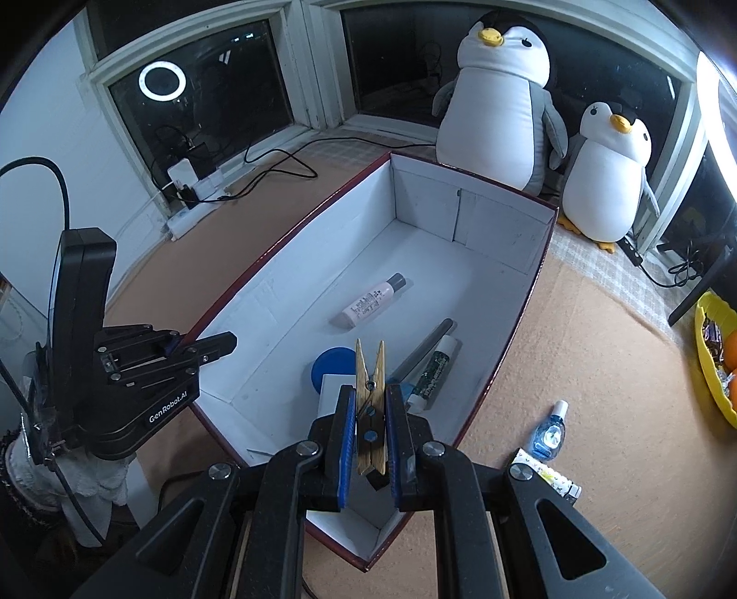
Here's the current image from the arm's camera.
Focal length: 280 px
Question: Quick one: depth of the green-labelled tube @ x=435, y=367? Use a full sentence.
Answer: From the lens, the green-labelled tube @ x=435, y=367 is about 9.3 inches away.

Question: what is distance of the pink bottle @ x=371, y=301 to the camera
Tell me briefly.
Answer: The pink bottle @ x=371, y=301 is at a depth of 10.8 inches.

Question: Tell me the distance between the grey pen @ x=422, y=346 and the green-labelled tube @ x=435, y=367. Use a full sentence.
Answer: Between the grey pen @ x=422, y=346 and the green-labelled tube @ x=435, y=367, the distance is 1.2 inches.

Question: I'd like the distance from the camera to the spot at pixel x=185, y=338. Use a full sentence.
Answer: The estimated depth of the spot at pixel x=185, y=338 from the camera is 7.1 inches.

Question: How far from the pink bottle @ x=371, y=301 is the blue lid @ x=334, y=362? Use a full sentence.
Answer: Taking depth into account, the blue lid @ x=334, y=362 and the pink bottle @ x=371, y=301 are 2.7 inches apart.

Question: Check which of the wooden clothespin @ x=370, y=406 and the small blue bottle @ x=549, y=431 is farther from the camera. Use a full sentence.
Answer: Comparing how far the wooden clothespin @ x=370, y=406 and the small blue bottle @ x=549, y=431 are from the camera, the farther is the small blue bottle.

